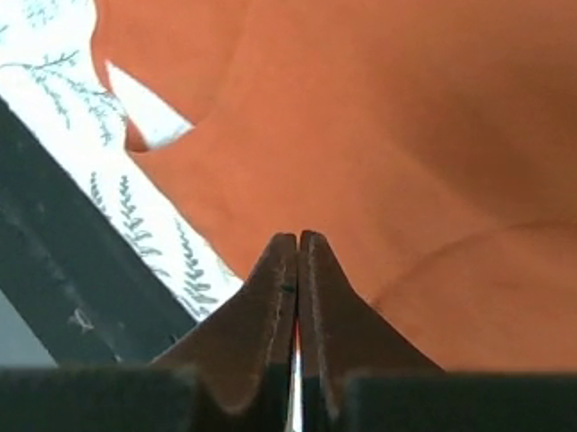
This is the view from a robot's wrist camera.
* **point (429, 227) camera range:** 18.8 cm
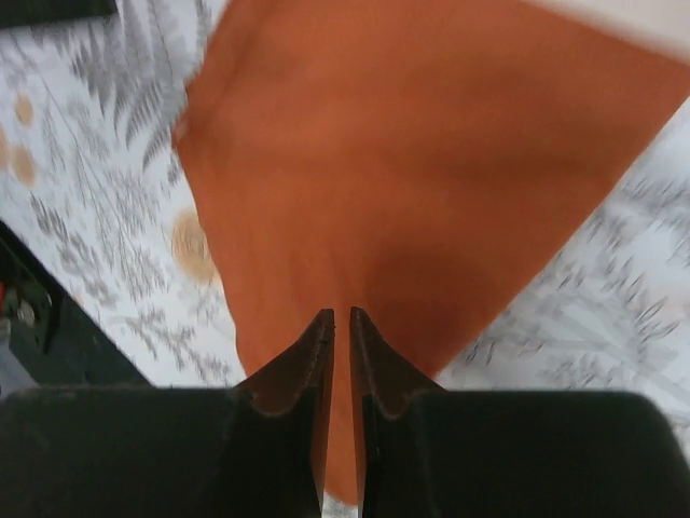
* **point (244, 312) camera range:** 22.1 cm
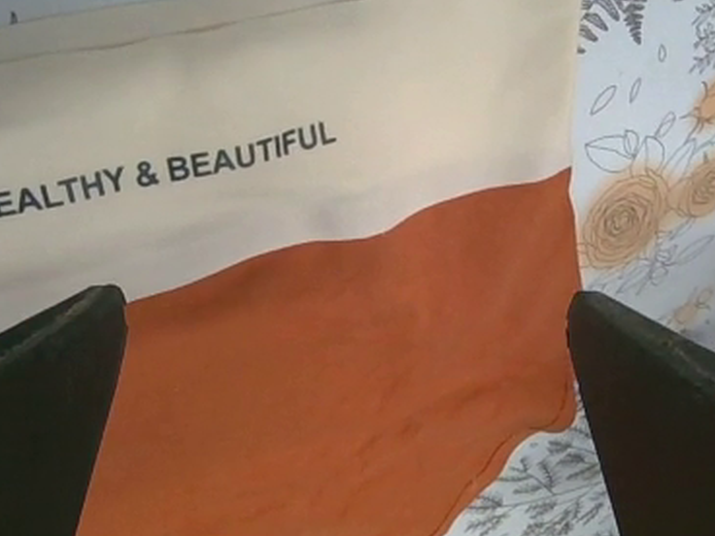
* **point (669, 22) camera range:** 25.1 cm
